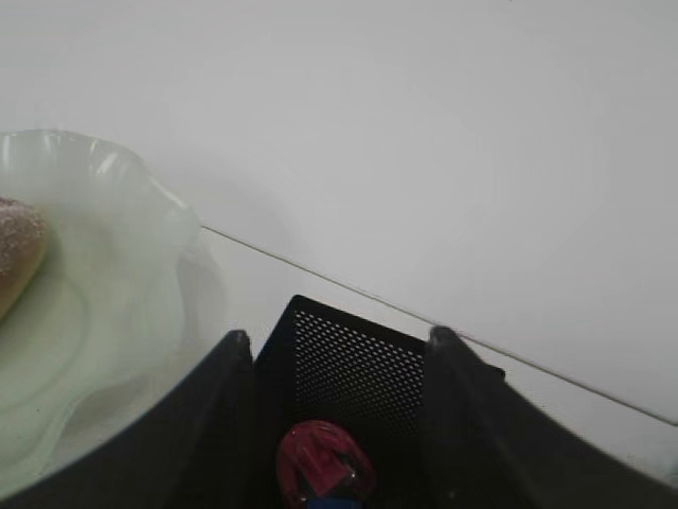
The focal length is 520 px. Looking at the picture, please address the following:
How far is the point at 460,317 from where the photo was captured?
0.985 feet

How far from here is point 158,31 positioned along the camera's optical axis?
50.7 cm

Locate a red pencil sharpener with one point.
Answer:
(323,464)

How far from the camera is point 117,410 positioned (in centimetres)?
25.5

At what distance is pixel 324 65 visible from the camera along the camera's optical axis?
479 millimetres

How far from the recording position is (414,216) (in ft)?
1.160

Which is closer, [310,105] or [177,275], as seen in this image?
[177,275]

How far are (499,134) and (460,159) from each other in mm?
49

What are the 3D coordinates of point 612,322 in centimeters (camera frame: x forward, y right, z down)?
(30.2, 15.7, 5.1)

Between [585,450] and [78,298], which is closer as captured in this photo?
[585,450]

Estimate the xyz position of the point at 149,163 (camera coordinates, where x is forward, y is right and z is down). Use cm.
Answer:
(38.0, -13.9, -5.1)

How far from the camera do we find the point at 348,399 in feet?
0.668

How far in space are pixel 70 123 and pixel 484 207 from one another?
0.321m

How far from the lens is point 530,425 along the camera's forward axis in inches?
3.08

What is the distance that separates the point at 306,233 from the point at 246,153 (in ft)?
0.309

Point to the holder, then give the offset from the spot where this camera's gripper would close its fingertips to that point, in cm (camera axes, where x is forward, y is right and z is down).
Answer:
(360, 362), offset (6.0, 0.8, 1.9)

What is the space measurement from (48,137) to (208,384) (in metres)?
0.278

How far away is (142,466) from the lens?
0.068 metres

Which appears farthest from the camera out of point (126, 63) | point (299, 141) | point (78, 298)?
point (126, 63)
